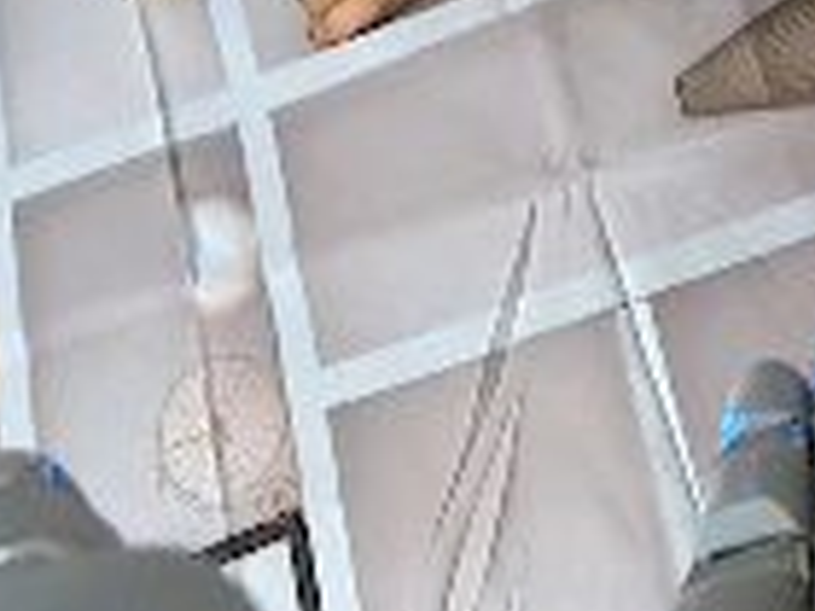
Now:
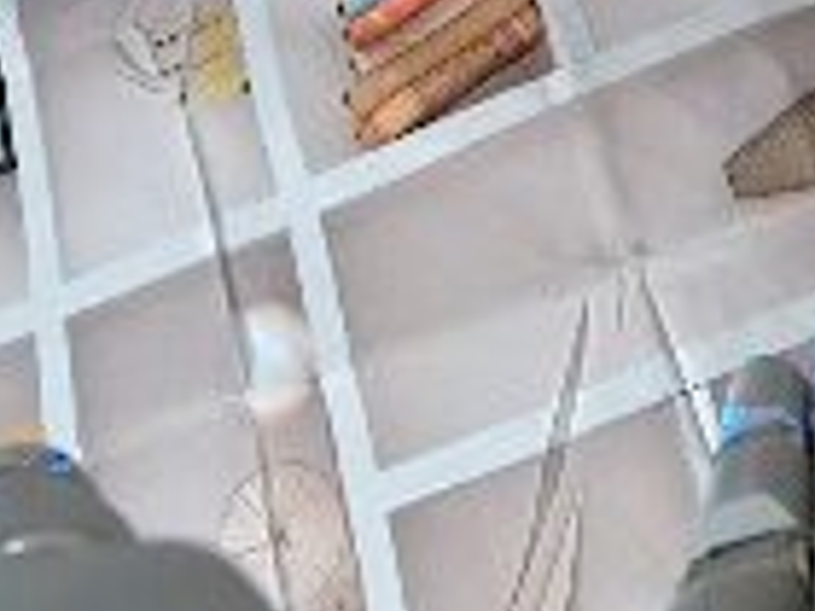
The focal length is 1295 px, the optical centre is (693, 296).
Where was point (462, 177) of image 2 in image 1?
[414, 80]
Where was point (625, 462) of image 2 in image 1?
[567, 371]
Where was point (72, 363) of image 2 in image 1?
[17, 249]
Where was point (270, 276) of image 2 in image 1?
[218, 170]
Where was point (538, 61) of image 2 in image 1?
out of view
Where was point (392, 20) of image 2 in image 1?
out of view
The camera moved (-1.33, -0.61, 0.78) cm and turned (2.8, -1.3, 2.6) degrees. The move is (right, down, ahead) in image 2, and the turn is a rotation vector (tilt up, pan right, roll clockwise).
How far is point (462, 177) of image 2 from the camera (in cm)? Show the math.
Same point in image 1: (414, 80)
Lens distortion: small, but non-square pixels can throw off triangulation
Estimated depth: about 64.0 cm
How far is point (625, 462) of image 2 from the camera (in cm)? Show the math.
Same point in image 1: (567, 371)
Lens distortion: small, but non-square pixels can throw off triangulation
Estimated depth: about 57.8 cm
